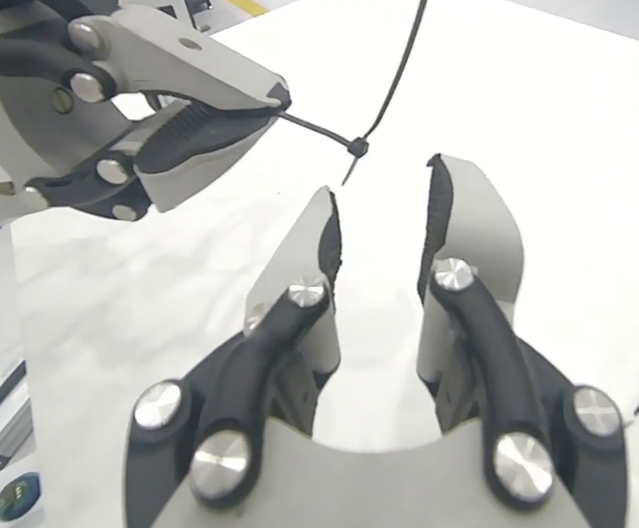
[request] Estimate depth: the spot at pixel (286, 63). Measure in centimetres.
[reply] Approximately 44.1 cm
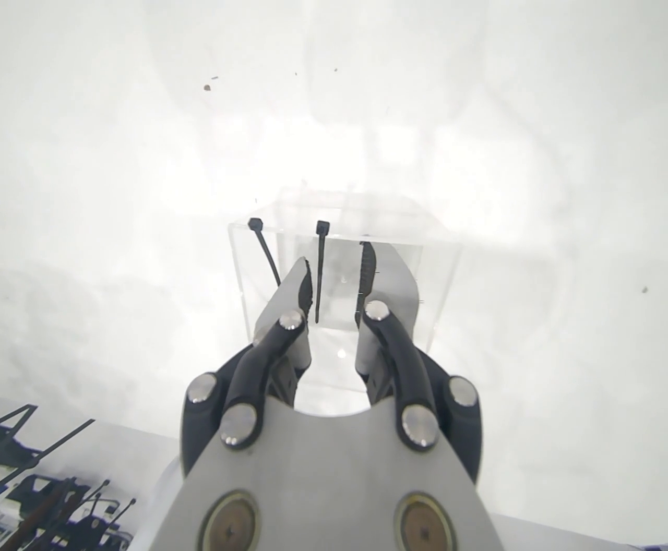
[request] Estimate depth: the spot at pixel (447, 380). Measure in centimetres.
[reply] Approximately 6.8 cm
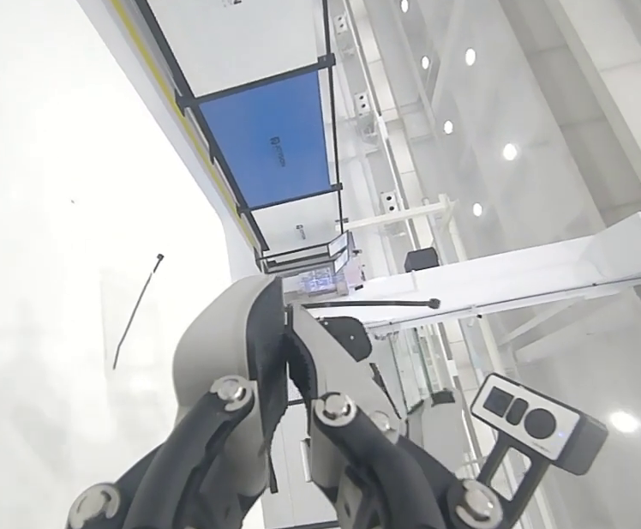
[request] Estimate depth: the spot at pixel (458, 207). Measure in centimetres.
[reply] Approximately 521.9 cm
